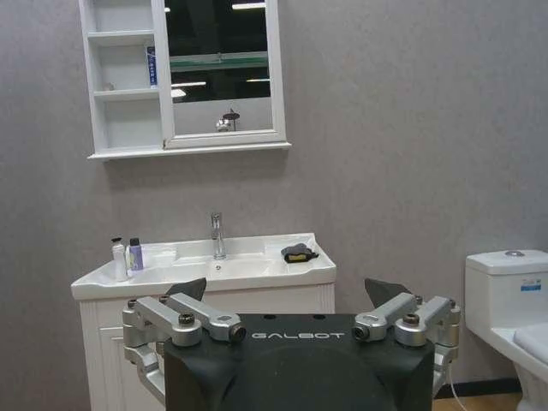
Q1. Guess how far point x=410, y=92 is from the lens. (Unit: m) Roughly is fine. Digits only.
A1. 1.3

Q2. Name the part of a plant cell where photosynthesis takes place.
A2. The chloroplast

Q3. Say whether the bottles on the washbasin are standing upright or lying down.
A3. Standing upright

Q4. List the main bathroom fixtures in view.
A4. Mirror cabinet, washbasin with tap, toilet

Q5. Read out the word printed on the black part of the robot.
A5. The black part is marked with the word GALBOT.

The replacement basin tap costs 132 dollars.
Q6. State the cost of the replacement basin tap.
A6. The replacement basin tap costs 132 dollars.

